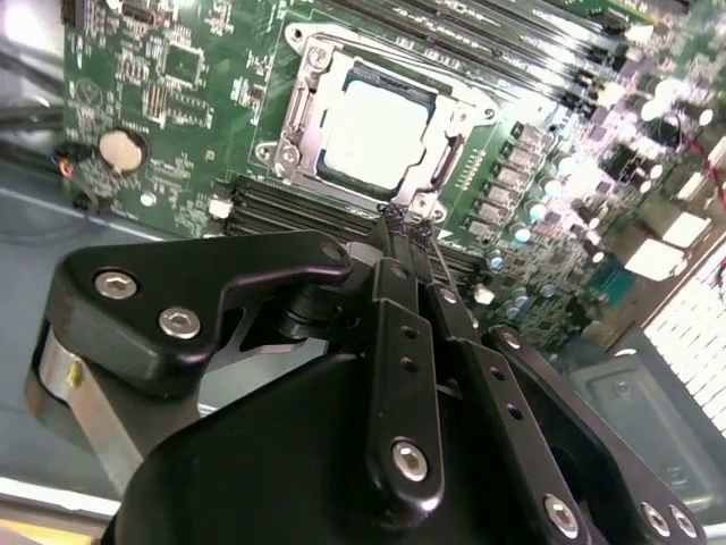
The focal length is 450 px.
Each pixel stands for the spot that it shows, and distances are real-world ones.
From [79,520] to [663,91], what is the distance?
270 millimetres

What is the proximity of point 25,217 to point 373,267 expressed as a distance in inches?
7.77

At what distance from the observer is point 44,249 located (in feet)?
0.684

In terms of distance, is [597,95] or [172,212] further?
[172,212]

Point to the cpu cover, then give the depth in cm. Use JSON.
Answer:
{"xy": [307, 114], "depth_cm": 20.6}

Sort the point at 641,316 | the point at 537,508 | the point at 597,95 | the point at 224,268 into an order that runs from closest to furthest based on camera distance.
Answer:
1. the point at 537,508
2. the point at 224,268
3. the point at 597,95
4. the point at 641,316

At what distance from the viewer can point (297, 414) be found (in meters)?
0.070

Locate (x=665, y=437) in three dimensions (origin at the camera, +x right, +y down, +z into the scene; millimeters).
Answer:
(128, 70, 187)

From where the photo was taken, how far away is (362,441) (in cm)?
6.5

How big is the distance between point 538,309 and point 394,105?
15.1 centimetres

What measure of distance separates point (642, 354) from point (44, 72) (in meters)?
0.329

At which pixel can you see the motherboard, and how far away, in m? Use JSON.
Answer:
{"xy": [183, 102], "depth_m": 0.211}

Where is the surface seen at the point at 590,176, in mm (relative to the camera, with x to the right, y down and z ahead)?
(115, -47, 225)

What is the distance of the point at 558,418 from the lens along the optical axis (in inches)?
3.87

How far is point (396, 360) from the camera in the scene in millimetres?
81

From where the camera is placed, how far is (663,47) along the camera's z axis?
193mm

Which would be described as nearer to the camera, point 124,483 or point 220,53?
point 124,483

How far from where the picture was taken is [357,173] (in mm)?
219

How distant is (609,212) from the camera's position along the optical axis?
236 mm
